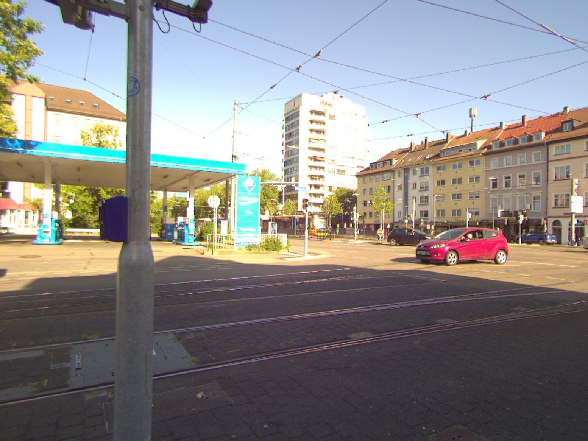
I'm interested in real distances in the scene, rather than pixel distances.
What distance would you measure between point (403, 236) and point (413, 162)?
158ft

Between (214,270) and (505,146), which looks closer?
(214,270)

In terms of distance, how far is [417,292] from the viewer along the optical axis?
25.0 feet

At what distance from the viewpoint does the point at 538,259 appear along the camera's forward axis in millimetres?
15860

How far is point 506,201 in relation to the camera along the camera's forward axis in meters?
59.7

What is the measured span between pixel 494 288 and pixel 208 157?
60.4 ft

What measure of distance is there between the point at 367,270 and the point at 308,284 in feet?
11.8

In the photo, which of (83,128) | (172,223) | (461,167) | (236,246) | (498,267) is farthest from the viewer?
(461,167)

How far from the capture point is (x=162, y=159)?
71.8ft

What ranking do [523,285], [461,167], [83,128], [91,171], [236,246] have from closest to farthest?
[523,285] < [236,246] < [91,171] < [83,128] < [461,167]

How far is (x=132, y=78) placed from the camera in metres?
1.60

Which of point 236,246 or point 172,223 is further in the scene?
point 172,223

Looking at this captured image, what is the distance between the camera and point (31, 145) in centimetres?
1874

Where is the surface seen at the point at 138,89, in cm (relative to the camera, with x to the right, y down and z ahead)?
(-72, -58, 173)

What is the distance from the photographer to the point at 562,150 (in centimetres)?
5258

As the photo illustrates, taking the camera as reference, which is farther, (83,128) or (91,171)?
(83,128)

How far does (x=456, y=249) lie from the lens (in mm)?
14522

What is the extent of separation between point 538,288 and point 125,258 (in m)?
14.0

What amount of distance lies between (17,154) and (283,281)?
1910 centimetres

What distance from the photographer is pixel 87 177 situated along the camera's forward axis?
97.3 feet

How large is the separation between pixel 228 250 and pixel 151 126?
1707 cm

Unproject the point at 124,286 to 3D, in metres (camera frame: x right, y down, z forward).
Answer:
(-3.56, 1.34, 7.86)

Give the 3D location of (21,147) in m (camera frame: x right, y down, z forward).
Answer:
(-13.40, -3.45, 18.53)
